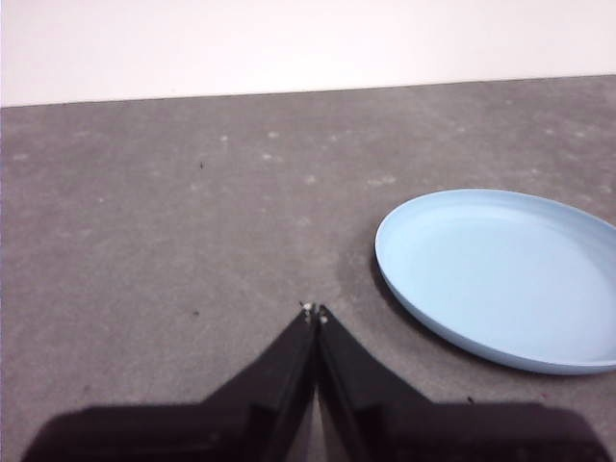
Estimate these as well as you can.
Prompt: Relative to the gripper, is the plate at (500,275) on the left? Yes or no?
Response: No

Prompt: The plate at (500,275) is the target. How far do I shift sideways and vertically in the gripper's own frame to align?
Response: Right by 143 millimeters, down by 79 millimeters

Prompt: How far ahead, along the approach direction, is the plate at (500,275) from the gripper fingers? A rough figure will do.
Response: 190 millimeters

